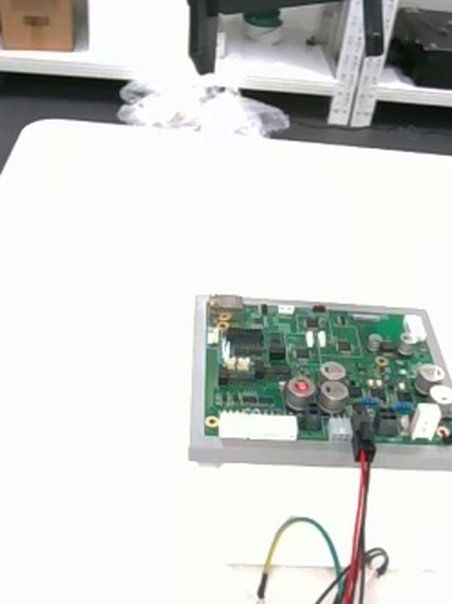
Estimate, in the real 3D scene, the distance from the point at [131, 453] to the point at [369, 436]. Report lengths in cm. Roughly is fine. 26 cm
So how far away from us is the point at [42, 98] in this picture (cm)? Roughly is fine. 269 cm
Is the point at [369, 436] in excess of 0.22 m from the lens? Yes
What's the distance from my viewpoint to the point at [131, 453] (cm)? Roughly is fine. 65 cm
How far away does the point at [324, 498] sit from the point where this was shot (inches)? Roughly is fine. 25 in
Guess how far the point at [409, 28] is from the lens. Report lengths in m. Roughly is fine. 2.88 m
